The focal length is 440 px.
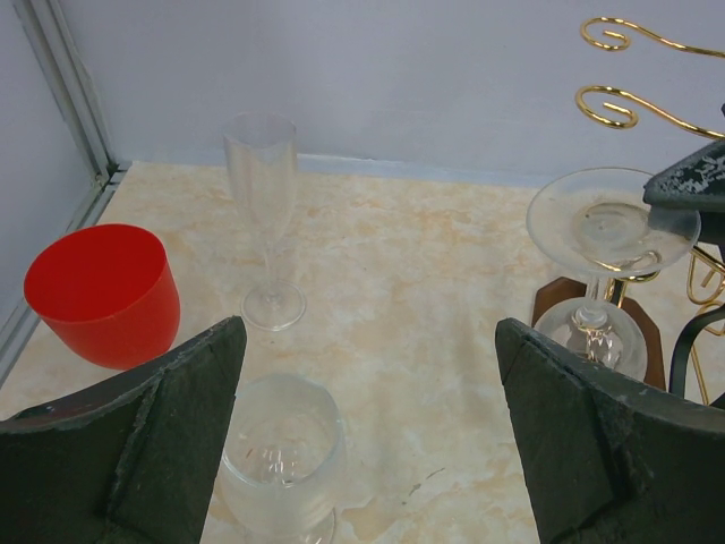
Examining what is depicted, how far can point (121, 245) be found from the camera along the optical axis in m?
0.31

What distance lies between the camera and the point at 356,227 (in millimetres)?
576

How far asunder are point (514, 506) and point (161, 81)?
2.071ft

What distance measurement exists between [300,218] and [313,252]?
2.50 inches

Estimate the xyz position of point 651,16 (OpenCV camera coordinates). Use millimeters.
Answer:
(341, -308, 526)

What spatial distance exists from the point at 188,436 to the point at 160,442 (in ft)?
0.04

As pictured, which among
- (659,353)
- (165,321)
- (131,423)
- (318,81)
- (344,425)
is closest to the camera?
(131,423)

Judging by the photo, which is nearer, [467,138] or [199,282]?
[199,282]

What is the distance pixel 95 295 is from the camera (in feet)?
1.03

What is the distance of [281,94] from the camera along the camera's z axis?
598mm

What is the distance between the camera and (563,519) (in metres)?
0.10

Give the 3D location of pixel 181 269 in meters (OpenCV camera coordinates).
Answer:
(-0.211, -0.004, 0.499)

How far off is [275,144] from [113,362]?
7.21 inches

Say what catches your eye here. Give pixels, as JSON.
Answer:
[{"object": "short clear glass", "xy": [278, 455]}, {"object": "clear flute", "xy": [263, 217]}, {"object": "gold hooks", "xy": [617, 104]}]

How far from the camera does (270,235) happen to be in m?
0.38

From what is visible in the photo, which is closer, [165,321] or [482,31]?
[165,321]

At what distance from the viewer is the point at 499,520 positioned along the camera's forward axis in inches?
13.91

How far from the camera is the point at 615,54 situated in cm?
56.0
